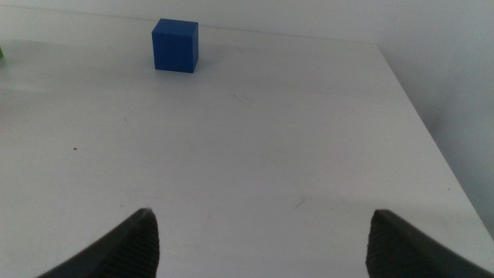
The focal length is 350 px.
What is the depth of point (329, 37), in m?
0.612
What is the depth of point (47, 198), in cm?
28.5
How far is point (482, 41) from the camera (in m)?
0.529
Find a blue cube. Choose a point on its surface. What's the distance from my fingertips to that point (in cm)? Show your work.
Where the fingertips would meet: at (263, 234), depth ≈ 11.9 cm
Blue cube: at (174, 45), depth ≈ 44.9 cm
Forward = object depth - fingertip depth = 44.9 - 11.9 = 33.0 cm
Right of the fingertips ≈ -9.3 cm
Down from the fingertips ≈ -15.4 cm
Total distance = sqrt(forward^2 + right^2 + down^2) = sqrt(33.0^2 + (-9.3)^2 + (-15.4)^2) = 37.6 cm
